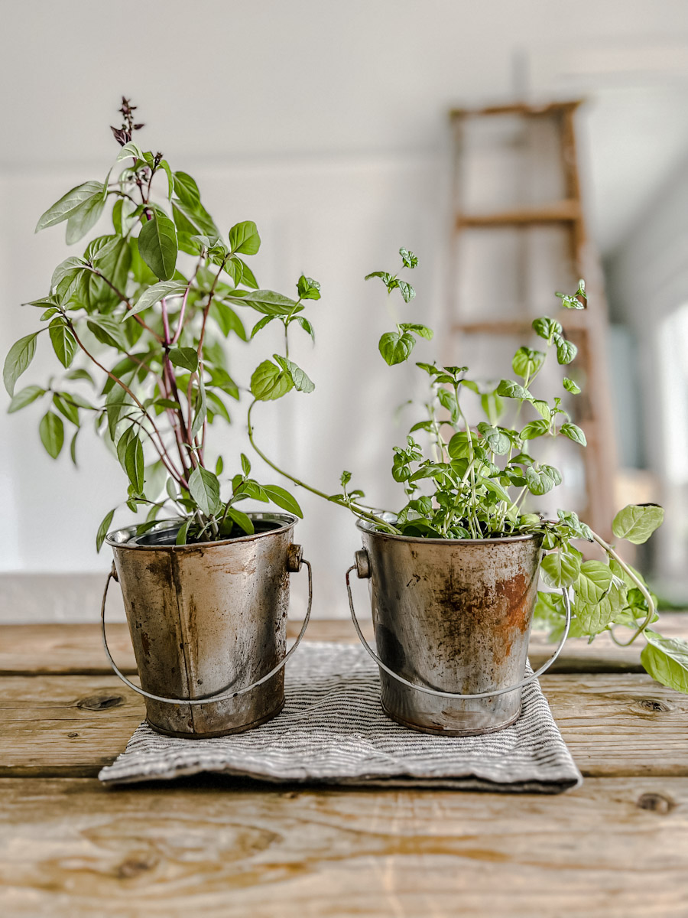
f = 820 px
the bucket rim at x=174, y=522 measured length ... 13 cm.
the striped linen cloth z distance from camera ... 51 cm.
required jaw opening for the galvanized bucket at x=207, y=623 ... 12 cm.
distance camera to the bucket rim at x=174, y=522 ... 59 cm.
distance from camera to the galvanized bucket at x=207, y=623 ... 51 cm.
